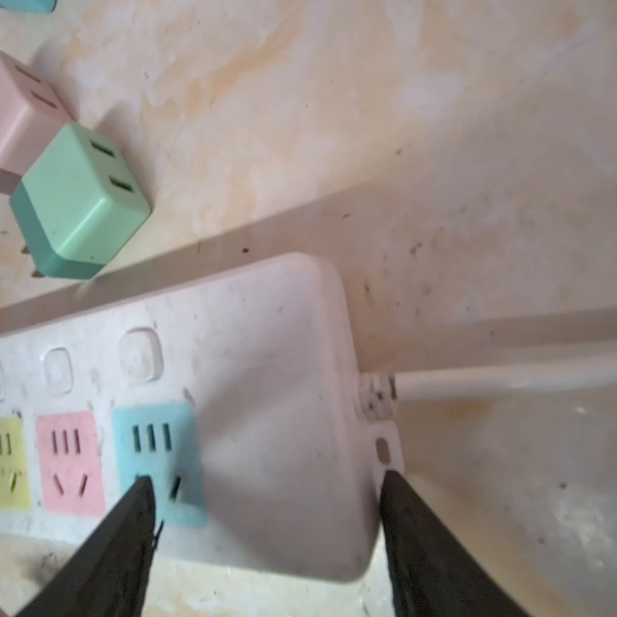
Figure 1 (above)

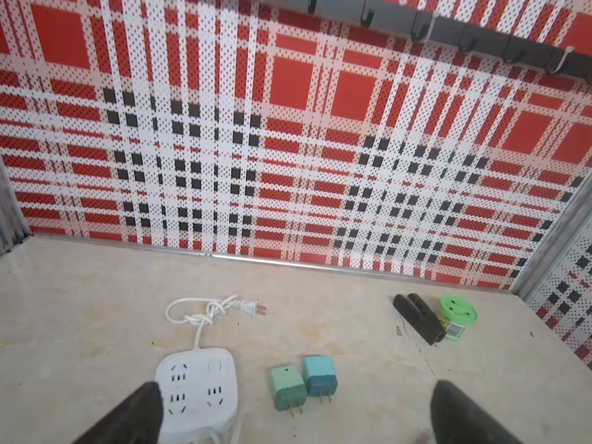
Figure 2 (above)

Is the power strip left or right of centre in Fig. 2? Left
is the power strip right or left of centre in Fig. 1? Left
